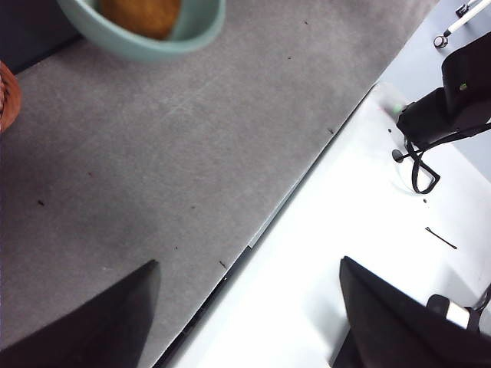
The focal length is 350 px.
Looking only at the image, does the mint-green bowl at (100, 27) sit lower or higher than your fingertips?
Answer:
Higher
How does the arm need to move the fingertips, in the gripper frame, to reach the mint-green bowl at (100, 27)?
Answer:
Left: 11 cm, up: 9 cm, forward: 16 cm
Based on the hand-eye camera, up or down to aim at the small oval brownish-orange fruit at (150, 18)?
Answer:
Up
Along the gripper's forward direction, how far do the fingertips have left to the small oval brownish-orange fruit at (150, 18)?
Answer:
22 cm
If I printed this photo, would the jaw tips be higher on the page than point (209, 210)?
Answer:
No
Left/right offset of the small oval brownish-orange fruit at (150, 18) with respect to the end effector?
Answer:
Left: 9 cm
